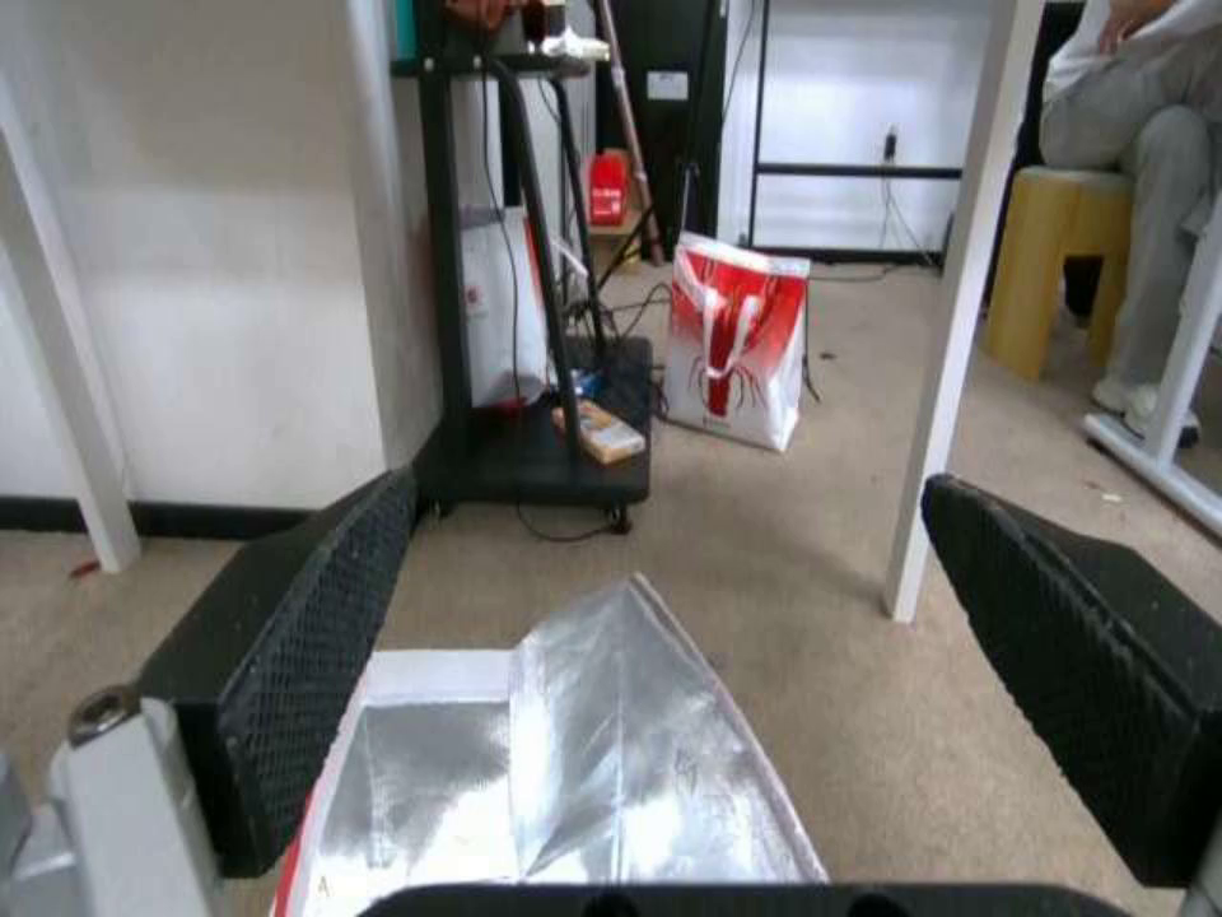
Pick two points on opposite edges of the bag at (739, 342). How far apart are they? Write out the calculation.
Actual size: about 27.8 cm
Edges: (670, 337), (804, 347)
Apparent size = sqrt((804 - 670)^2 + (347 - 337)^2) = 134 px
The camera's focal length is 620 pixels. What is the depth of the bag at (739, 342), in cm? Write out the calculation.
Depth = focal length * actual size / apparent size = 620 * 27.8 / 134 = 128.6 cm
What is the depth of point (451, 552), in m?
1.011
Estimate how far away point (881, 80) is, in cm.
257.6
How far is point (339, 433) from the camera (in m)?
0.963
